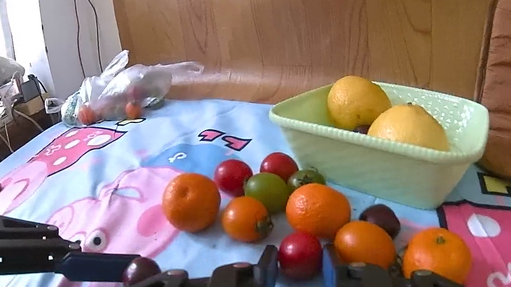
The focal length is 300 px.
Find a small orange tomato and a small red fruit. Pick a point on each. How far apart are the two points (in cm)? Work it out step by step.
Small orange tomato: pixel (246, 222), depth ≈ 17.9 cm
Small red fruit: pixel (233, 173), depth ≈ 22.2 cm
Gap across the image ≈ 3.6 cm
Depth gap = 22.2 - 17.9 = 4.3 cm
Straight-line distance = √(gap across the image² + depth gap²) = √(3.6² + 4.3²) = 5.6 cm
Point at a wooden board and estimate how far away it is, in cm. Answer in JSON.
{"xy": [281, 10], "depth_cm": 39.3}
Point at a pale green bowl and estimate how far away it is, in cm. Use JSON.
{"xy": [417, 176], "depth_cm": 18.4}
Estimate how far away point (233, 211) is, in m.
0.183
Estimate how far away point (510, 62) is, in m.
0.282
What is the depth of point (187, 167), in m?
0.276
